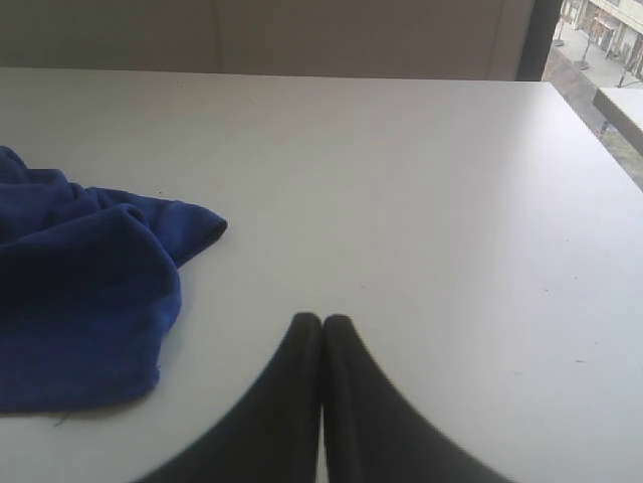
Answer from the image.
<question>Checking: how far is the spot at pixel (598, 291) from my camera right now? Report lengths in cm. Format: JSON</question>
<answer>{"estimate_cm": 34.5}</answer>
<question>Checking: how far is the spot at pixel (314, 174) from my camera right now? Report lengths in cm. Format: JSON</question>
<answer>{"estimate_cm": 47.5}</answer>
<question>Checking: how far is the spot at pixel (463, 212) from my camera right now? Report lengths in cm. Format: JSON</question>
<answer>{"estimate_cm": 42.1}</answer>
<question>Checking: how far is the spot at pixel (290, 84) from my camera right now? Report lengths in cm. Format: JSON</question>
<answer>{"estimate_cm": 66.0}</answer>
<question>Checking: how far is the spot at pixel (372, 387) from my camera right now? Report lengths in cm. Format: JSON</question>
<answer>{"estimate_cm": 8.4}</answer>
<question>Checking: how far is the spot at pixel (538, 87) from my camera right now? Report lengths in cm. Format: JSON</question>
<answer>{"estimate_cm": 64.0}</answer>
